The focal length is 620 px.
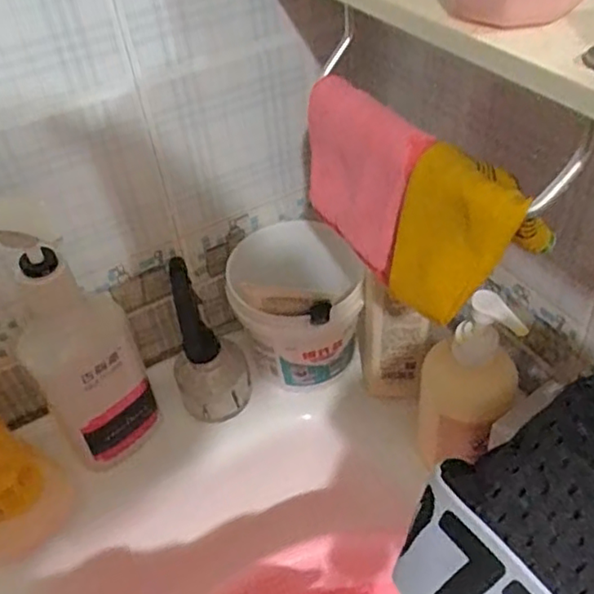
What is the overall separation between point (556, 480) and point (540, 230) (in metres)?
0.195

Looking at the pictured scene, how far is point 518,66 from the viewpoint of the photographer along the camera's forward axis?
10.24 inches

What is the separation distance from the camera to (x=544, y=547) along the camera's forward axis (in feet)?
0.590

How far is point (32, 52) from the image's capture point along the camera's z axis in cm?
41.8

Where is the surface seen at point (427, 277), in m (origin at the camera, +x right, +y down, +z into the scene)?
(0.072, -0.011, 0.339)

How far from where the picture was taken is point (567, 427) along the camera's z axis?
19.0 centimetres

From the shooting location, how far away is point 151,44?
1.444 ft

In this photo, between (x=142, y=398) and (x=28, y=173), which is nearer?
(x=28, y=173)

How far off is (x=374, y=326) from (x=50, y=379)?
0.259 m

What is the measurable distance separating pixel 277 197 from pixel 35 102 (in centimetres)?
22.7

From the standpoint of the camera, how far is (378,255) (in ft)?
1.287

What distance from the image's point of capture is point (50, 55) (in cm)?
42.4

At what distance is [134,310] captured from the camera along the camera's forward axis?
1.953 feet

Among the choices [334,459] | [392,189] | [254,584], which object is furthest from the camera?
[334,459]

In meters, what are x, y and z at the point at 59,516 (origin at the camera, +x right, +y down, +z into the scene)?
(-0.208, 0.193, 0.545)

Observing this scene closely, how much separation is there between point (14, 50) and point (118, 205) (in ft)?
0.469

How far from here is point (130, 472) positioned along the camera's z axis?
57.0 centimetres

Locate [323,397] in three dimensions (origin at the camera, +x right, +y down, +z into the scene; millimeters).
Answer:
(26, 98, 602)

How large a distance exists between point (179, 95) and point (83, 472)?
0.340m

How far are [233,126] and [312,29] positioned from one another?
0.326 ft

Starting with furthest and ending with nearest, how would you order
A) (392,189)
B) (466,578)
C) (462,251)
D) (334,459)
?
(334,459) > (392,189) > (462,251) > (466,578)

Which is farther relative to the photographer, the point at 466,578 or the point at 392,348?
the point at 392,348

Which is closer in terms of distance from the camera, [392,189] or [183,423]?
[392,189]
